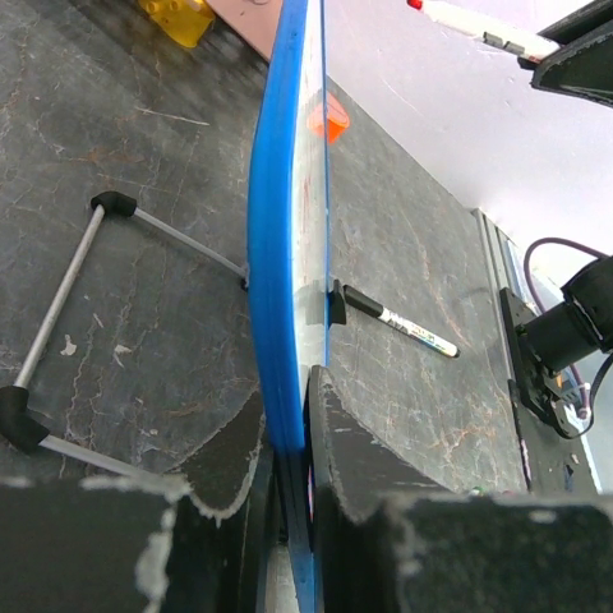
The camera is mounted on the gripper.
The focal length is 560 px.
Operator: Which way should the end effector shift to line up with the marker near (359, 300), left or right?
Robot: right
Operator: What is the fingertip distance to the board near (287, 166)? Give it in m. Number only.
Robot: 0.080
Operator: Determine if the end effector, advanced 0.41m along its pointing direction, would still be short of the marker near (359, 300). Return a boolean.
Robot: false
